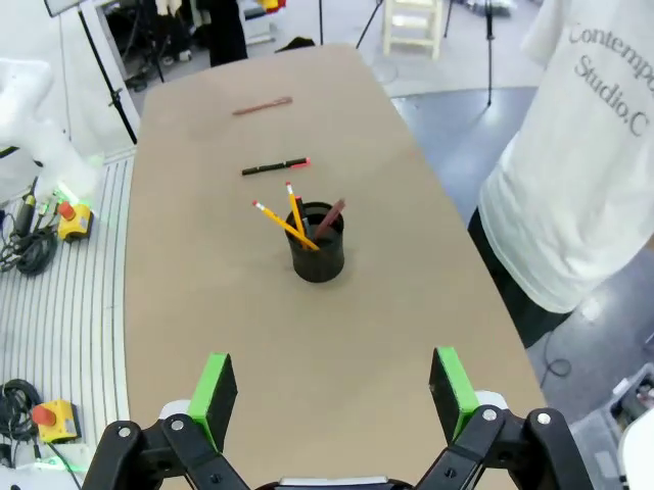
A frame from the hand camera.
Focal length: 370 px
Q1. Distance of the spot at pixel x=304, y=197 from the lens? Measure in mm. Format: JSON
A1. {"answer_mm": 662}

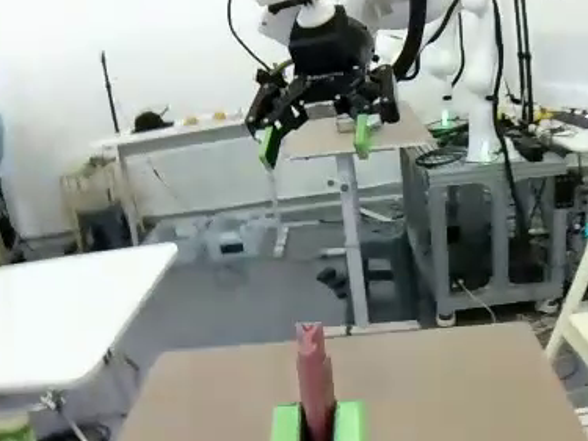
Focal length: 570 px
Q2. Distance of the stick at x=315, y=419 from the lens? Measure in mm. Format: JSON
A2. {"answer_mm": 137}

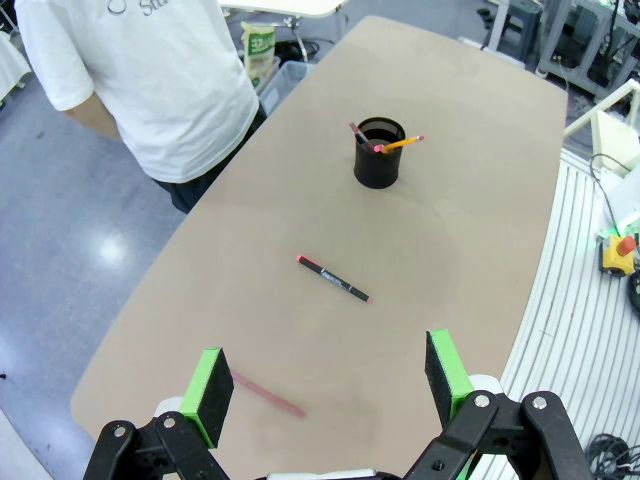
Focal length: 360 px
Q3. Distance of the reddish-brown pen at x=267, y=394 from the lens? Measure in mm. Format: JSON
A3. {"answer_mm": 503}

